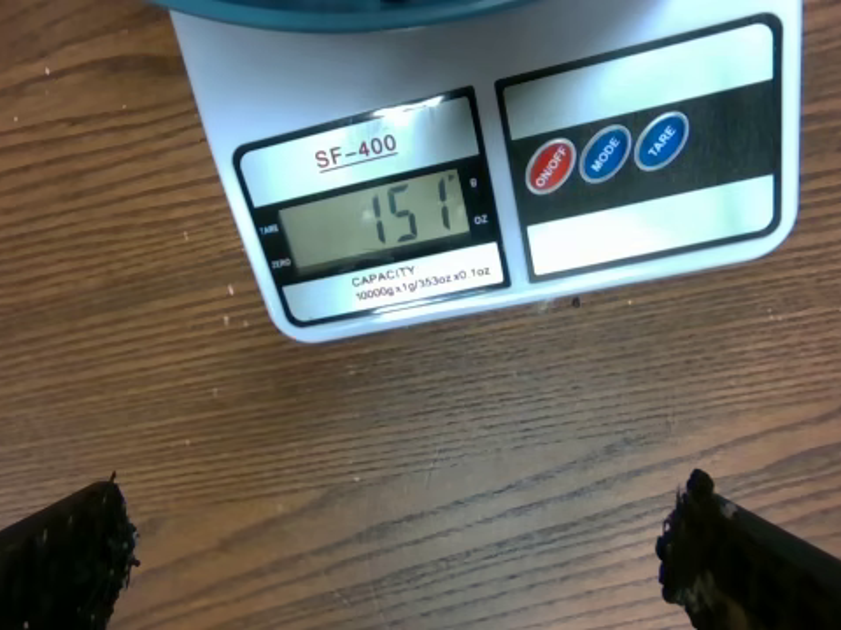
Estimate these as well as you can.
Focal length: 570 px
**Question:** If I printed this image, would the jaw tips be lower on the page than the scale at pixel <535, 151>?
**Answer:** Yes.

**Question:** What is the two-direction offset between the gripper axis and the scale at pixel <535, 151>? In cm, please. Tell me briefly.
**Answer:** You'd move 3.4 cm right and 4.5 cm up.

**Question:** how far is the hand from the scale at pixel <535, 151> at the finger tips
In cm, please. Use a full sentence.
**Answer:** The scale at pixel <535, 151> is located 10.1 cm from the end effector's fingertips.

